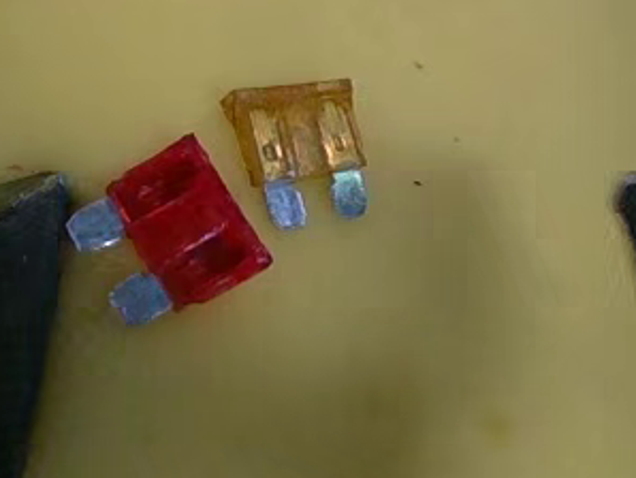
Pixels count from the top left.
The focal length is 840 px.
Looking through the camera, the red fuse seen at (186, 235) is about 4 inches away.
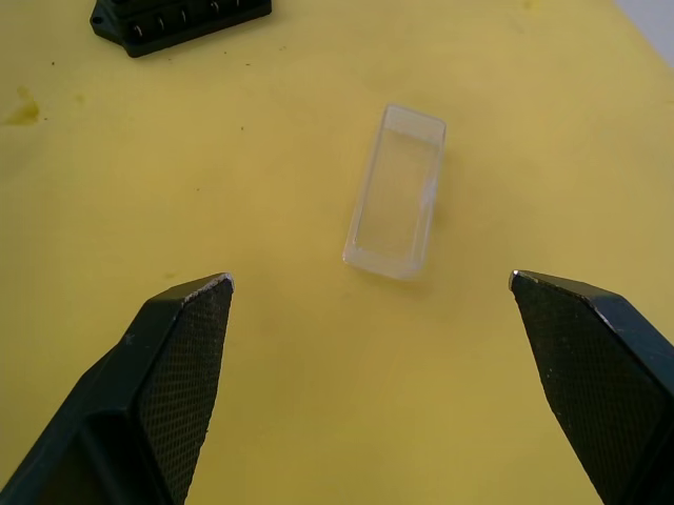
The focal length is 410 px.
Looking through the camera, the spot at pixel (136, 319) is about 3 inches away.
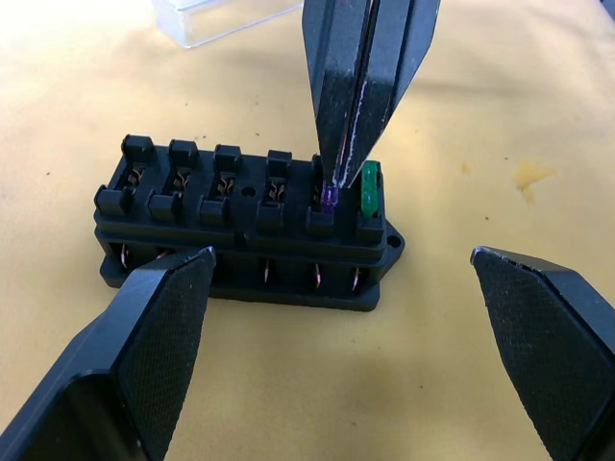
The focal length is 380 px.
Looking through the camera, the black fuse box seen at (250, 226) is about 5 inches away.
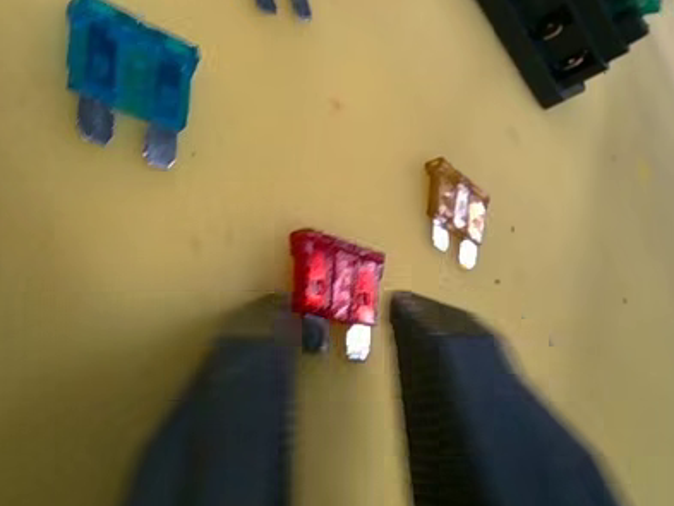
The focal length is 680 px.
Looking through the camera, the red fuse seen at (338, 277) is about 4 inches away.
